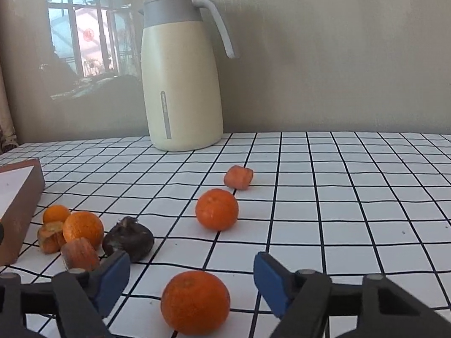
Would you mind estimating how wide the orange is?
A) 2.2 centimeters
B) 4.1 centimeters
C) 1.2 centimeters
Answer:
B
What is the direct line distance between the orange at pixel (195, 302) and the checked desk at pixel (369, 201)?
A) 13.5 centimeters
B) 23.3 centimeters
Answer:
B
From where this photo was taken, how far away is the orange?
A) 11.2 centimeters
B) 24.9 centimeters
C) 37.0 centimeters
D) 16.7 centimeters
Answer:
D
